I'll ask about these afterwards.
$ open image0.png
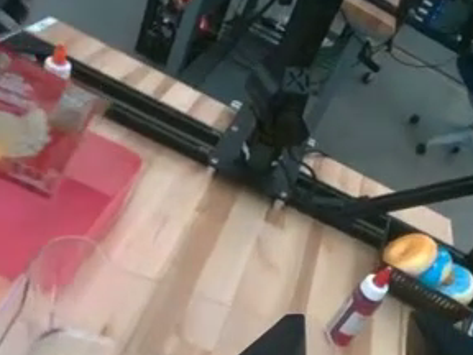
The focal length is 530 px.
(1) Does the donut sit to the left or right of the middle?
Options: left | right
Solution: right
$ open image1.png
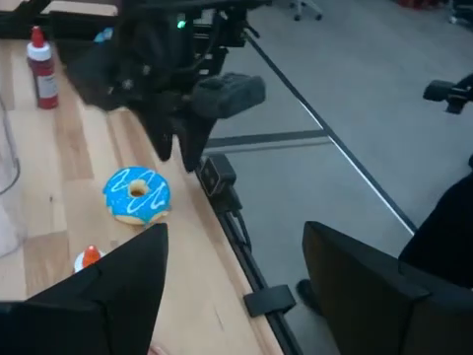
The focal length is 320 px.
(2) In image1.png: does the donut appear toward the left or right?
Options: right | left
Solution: left
